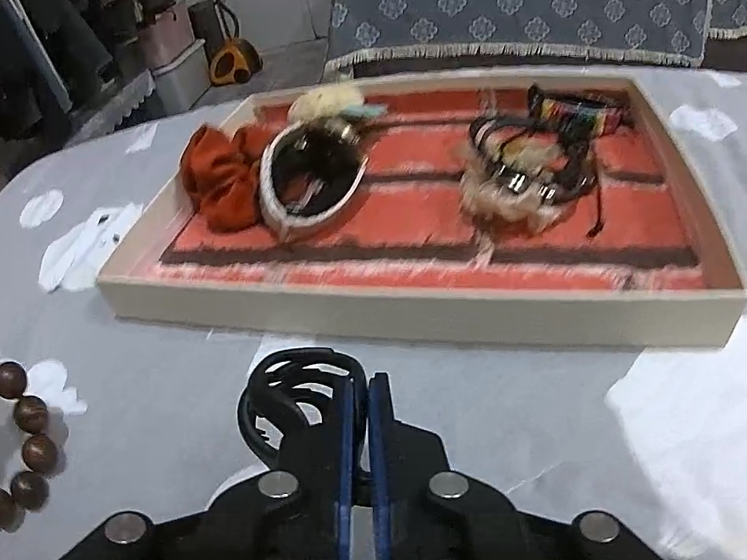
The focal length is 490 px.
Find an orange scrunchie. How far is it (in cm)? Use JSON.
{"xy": [216, 166], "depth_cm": 30.3}
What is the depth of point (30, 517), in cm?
17.7
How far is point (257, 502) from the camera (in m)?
0.073
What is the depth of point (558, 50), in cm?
133.5
